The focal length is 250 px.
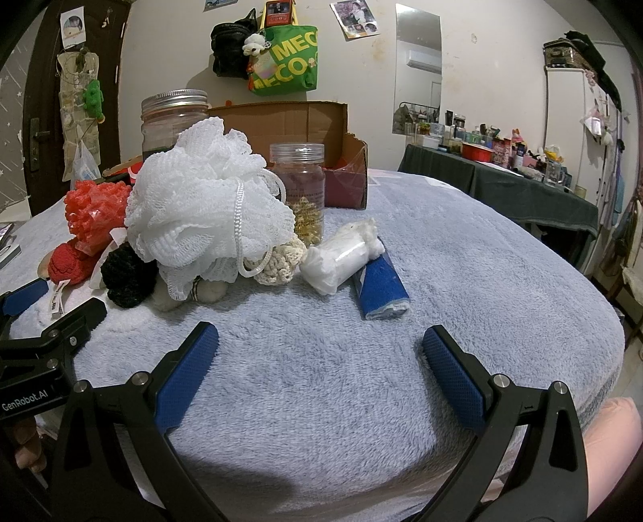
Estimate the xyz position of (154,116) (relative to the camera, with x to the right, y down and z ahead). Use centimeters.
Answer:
(-11.9, -10.1, 12.8)

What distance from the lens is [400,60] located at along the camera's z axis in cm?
101.6

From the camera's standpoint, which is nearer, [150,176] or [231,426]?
[231,426]

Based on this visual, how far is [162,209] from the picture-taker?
9.1 centimetres

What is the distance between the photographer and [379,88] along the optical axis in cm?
111.1

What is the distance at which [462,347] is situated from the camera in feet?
0.33

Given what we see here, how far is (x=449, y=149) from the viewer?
1.08m

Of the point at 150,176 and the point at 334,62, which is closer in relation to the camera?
the point at 150,176

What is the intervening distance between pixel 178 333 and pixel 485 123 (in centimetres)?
180.3

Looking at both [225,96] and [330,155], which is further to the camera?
[225,96]

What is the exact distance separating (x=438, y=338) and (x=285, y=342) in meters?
0.07

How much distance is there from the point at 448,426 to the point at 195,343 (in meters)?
0.10

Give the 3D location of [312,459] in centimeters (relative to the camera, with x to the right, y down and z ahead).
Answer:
(-0.2, 6.7, 6.1)

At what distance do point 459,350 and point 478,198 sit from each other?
0.85 m

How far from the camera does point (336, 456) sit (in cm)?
6.2

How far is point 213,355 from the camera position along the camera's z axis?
9.7 centimetres

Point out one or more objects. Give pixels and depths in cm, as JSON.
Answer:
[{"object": "brown cardboard box", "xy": [289, 128], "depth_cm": 45.1}]

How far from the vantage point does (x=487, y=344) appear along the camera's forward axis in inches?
3.99
